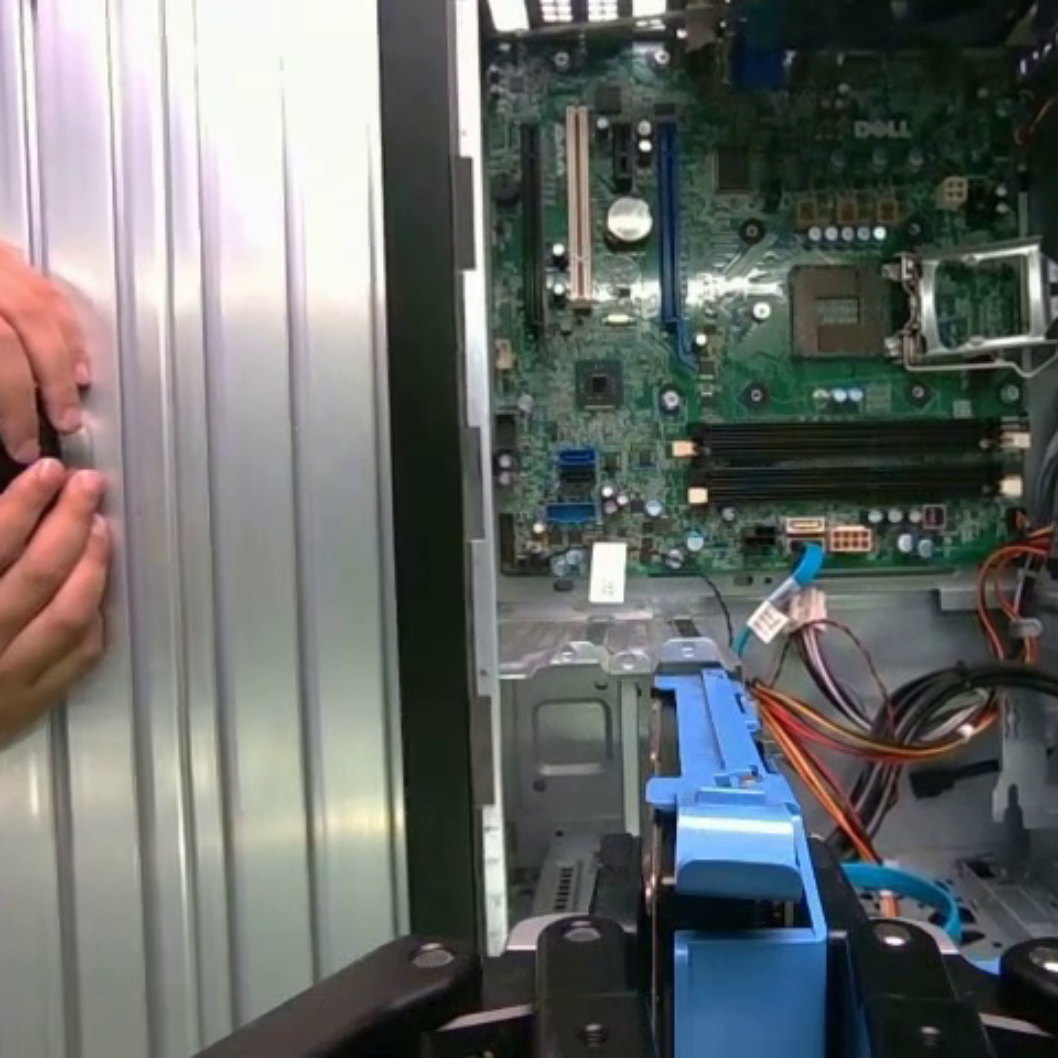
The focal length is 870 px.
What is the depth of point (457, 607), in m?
0.24
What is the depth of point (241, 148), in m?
0.41
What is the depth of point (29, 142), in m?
0.40
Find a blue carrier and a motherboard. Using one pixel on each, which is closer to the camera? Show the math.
Blue carrier: pixel (726, 847), depth ≈ 12.1 cm
Motherboard: pixel (792, 331), depth ≈ 39.6 cm
Compare the depths: 12.1 < 39.6
Closer: blue carrier
